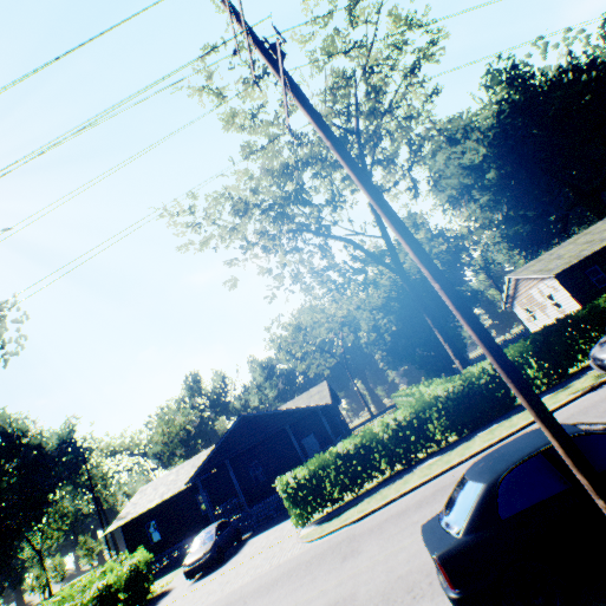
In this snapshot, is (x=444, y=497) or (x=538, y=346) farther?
(x=538, y=346)

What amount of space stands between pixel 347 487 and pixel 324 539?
410 cm

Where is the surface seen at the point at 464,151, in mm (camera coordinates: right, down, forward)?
(24467, -23194, 57647)

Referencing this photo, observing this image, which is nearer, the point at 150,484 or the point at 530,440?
the point at 530,440

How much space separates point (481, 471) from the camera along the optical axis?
20.1ft

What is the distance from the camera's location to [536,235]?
219ft

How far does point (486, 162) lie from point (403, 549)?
55893 mm

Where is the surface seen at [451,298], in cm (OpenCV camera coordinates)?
(214, -9, 564)

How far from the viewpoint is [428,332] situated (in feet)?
195

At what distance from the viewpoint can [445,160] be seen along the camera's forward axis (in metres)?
59.9

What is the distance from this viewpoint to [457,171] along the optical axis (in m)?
59.3

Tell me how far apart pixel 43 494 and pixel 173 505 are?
59224 millimetres

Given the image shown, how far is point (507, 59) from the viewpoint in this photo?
53.9 m

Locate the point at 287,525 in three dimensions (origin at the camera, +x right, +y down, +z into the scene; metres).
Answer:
(-0.88, 11.42, 20.53)

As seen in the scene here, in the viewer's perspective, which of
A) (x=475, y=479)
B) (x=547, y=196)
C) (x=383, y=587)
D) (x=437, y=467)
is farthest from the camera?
(x=547, y=196)

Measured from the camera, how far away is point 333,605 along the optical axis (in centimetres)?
886

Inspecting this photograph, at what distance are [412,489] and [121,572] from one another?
16858 millimetres

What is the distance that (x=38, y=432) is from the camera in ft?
238

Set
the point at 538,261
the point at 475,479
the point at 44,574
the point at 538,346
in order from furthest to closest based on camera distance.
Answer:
1. the point at 44,574
2. the point at 538,261
3. the point at 538,346
4. the point at 475,479

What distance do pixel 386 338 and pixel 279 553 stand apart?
51316 millimetres

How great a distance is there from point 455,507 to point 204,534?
66.0ft

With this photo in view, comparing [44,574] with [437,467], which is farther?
[44,574]

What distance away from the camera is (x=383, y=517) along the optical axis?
12.9 metres
